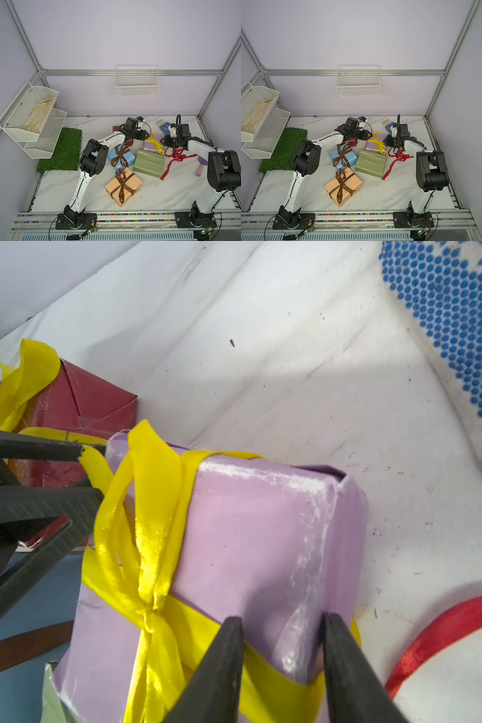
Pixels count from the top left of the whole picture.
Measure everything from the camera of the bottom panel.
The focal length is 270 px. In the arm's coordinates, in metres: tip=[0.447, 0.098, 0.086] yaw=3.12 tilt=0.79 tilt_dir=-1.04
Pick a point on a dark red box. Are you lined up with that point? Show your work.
Dark red box: pixel (86, 407)
Spot straight below the gripper: (281, 630)
Error right in the image ≈ -0.190 m
Error up in the image ≈ 0.123 m
Image right, in the arm's axes = (cos(yaw), sin(yaw)) = (cos(3.12), sin(3.12)) = (-1.000, 0.022)
Image up, in the arm's axes = (-sin(yaw), cos(yaw)) = (-0.022, -1.000)
Move = error right * image right + error up * image up = -0.190 * (-1.000, 0.022) + 0.123 * (-0.022, -1.000) = (0.187, -0.127) m
Target = tip + move = (0.447, 0.098) + (0.187, -0.127) = (0.634, -0.029) m
Length of the move = sqrt(0.187^2 + (-0.127)^2) = 0.226 m
Lined up (within 0.02 m)? 0.226 >= 0.02, so no
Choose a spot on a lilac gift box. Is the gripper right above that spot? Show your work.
Lilac gift box: pixel (254, 533)
Spot straight below the gripper: (281, 630)
Error right in the image ≈ -0.008 m
Error up in the image ≈ 0.031 m
Image right, in the arm's axes = (cos(yaw), sin(yaw)) = (cos(3.12), sin(3.12)) = (-1.000, 0.022)
Image up, in the arm's axes = (-sin(yaw), cos(yaw)) = (-0.022, -1.000)
Move = error right * image right + error up * image up = -0.008 * (-1.000, 0.022) + 0.031 * (-0.022, -1.000) = (0.007, -0.031) m
Target = tip + move = (0.447, 0.098) + (0.007, -0.031) = (0.454, 0.067) m
Length of the move = sqrt(0.007^2 + (-0.031)^2) = 0.032 m
Lined up (within 0.02 m)? 0.032 >= 0.02, so no
